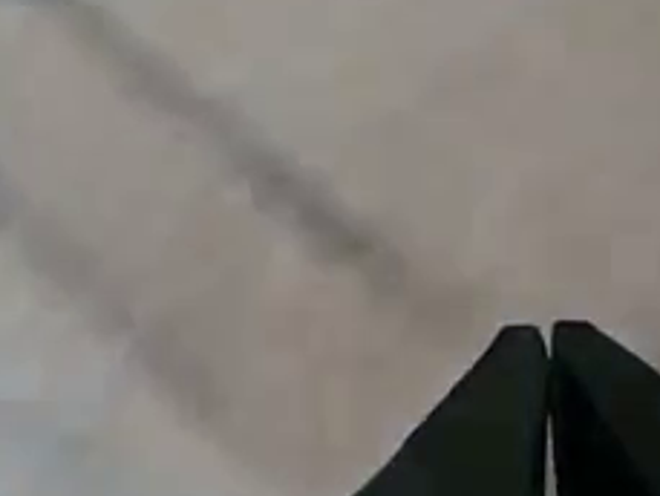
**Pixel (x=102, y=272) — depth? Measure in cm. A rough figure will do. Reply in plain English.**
I'd estimate 15 centimeters.

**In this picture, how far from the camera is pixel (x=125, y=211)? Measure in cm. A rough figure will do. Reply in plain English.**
It's about 15 centimeters away.

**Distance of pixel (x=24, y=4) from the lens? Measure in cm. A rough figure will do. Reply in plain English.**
Maybe 17 centimeters.

